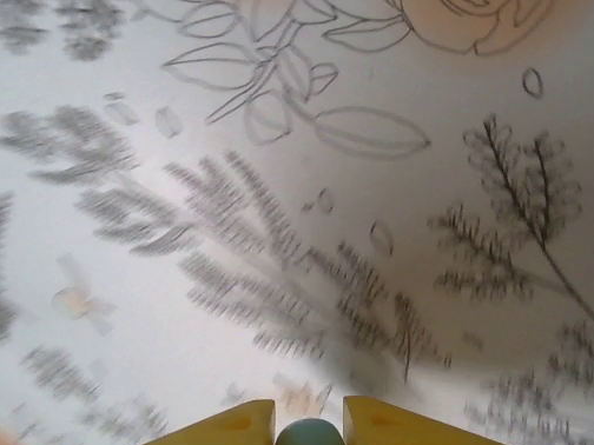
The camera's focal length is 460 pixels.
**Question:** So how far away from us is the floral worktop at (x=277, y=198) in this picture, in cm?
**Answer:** 9.2

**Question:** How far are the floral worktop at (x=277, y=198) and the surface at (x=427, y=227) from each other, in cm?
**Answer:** 3.0

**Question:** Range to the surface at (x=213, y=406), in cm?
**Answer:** 12.0

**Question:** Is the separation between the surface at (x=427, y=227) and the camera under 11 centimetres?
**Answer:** yep

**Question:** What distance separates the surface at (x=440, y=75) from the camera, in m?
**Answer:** 0.077

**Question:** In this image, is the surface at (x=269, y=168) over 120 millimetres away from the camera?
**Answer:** nope

